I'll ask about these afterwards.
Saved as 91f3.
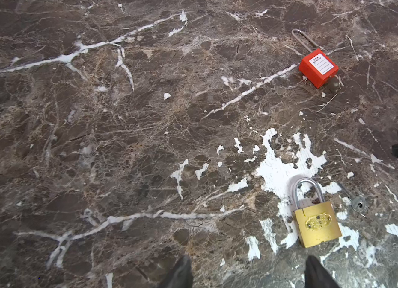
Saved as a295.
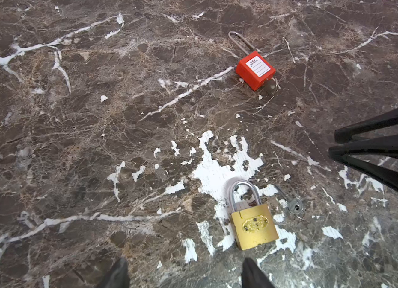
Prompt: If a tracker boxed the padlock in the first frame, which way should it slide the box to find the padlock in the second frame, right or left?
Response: left

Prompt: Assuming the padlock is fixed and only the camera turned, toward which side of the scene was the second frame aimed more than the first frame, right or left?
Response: right

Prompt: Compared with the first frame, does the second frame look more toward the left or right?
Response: right

